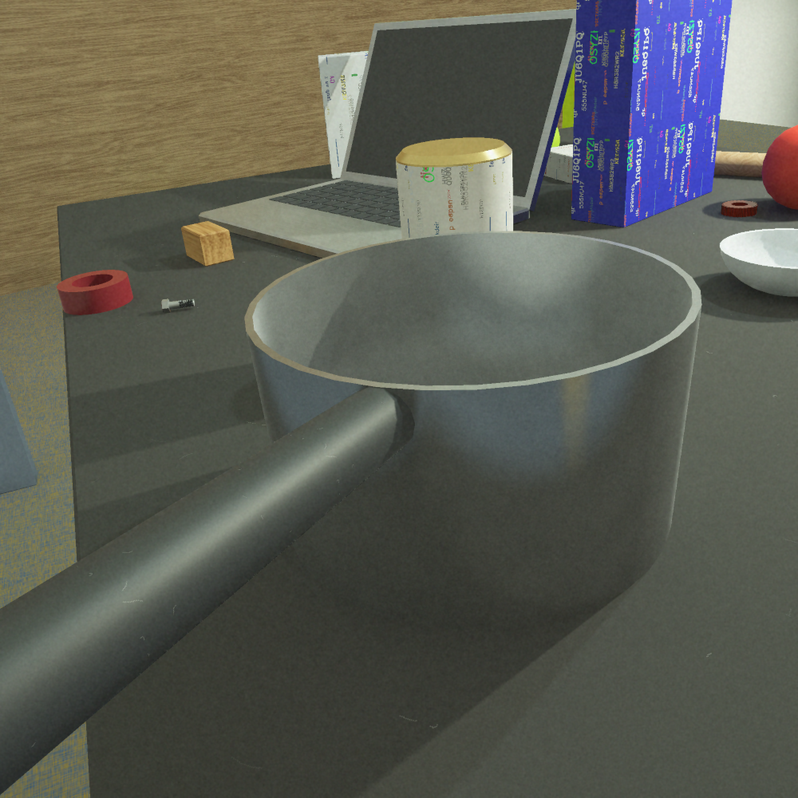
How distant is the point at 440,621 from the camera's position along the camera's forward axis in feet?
0.866

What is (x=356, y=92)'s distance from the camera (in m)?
0.965

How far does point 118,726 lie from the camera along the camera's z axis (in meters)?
0.240

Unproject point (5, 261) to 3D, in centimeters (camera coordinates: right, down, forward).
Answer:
(-174.9, -61.1, 337.6)

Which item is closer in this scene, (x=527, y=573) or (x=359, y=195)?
(x=527, y=573)

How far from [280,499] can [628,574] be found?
0.525 ft

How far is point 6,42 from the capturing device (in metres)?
3.114

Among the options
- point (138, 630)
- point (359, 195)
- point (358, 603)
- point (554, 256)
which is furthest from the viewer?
point (359, 195)

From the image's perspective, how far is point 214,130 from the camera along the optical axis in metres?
3.730

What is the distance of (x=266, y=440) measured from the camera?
1.298ft

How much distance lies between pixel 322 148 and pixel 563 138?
317.9 centimetres

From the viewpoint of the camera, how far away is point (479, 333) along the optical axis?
387 mm

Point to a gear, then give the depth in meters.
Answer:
(739,208), 0.691 meters

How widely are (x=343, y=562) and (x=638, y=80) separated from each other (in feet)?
1.774

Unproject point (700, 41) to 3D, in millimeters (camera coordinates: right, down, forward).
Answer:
(273, -323, 689)

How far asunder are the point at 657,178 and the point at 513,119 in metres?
0.154

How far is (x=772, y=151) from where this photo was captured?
680mm

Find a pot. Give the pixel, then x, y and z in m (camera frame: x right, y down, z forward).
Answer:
(460,484), at (0.019, 0.026, 0.235)

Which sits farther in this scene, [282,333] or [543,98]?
[543,98]
